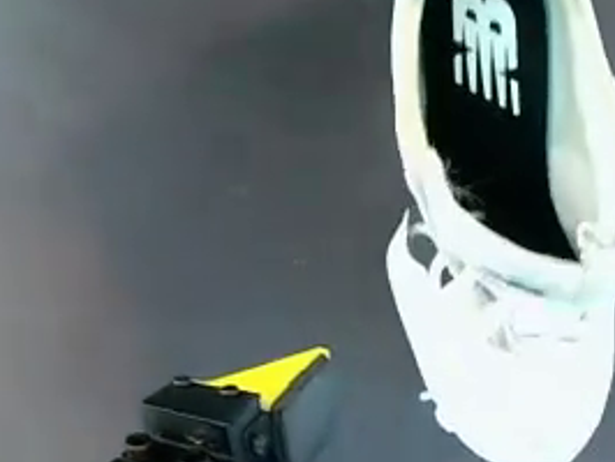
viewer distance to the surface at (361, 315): 0.28 m
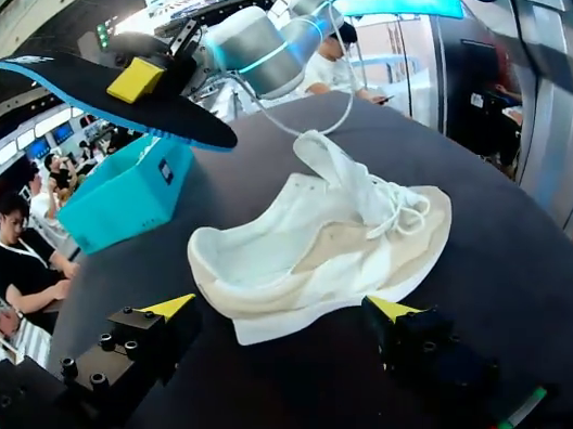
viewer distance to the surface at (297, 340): 0.20 m
